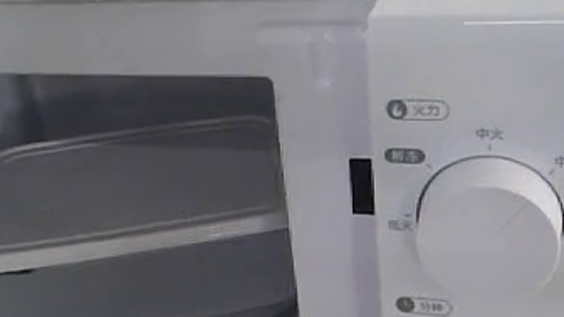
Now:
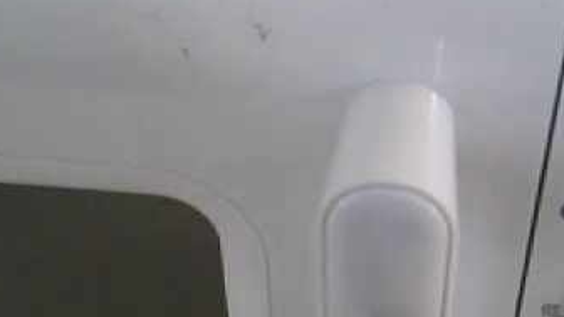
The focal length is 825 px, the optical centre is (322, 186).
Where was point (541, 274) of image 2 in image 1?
[382, 198]
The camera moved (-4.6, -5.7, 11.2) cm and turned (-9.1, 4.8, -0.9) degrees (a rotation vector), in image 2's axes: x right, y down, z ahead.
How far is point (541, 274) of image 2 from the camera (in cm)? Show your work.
In image 1: (382, 198)
Lens distortion: small
Without the rotation = (382, 198) rotated by (9.1, -4.8, 0.9) degrees = (314, 67)
Disparity in x = 314 - 541 = -227 px
Pixels from centre = 314 - 322 = -8 px
Depth = (focal length · move right - pixels from centre · move ahead) / disparity = (825 · (-4.6) - (-8) · 11.2) / (-227) = (-3795 - (-89.6)) / (-227) = -3705.4 / (-227) = 16.3 cm
